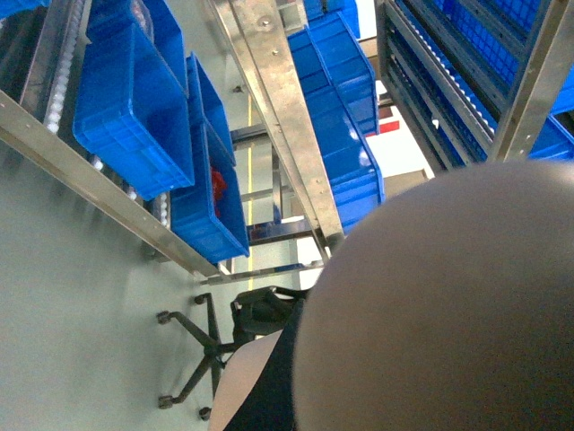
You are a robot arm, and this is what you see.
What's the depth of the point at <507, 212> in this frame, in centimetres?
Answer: Approximately 7.3cm.
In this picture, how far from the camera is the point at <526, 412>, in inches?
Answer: The camera is 2.3in from the point at <526, 412>.
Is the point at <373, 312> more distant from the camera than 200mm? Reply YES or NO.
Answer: NO
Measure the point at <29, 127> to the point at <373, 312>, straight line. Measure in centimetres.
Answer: 91.3cm
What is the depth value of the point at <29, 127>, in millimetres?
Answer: Depth: 749mm.
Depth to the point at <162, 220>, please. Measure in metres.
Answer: Estimated at 1.154m.
